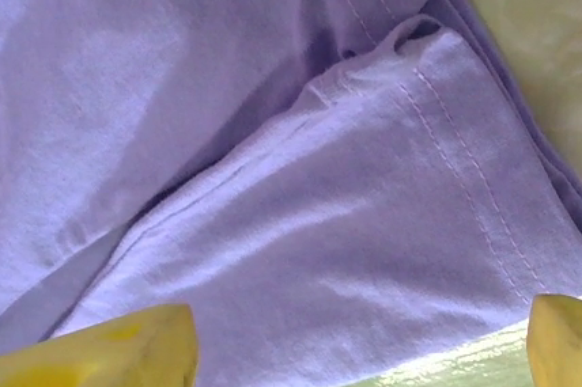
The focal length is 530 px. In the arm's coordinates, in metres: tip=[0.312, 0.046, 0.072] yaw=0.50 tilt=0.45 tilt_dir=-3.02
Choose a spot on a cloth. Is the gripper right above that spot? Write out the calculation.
Cloth: at (210, 86)
Going straight down, the gripper lands at: (438, 211)
Gap right in the picture ≈ -0.069 m
Gap up in the picture ≈ 0.028 m
Picture right, in the arm's axes = (cos(yaw), sin(yaw)) = (cos(0.50), sin(0.50)) = (0.878, 0.479)
Picture up, in the arm's axes = (-sin(yaw), cos(yaw)) = (-0.479, 0.878)
Move = gap right · picture right + gap up · picture up = -0.069 · (0.878, 0.479) + 0.028 · (-0.479, 0.878) = (-0.074, -0.008) m
New position = tip + move = (0.312, 0.046) + (-0.074, -0.008) = (0.238, 0.038) m
Distance to move = √((-0.074)² + (-0.008)²) = 0.074 m
Lined up (within 0.02 m)? 0.074 ≥ 0.02, so no
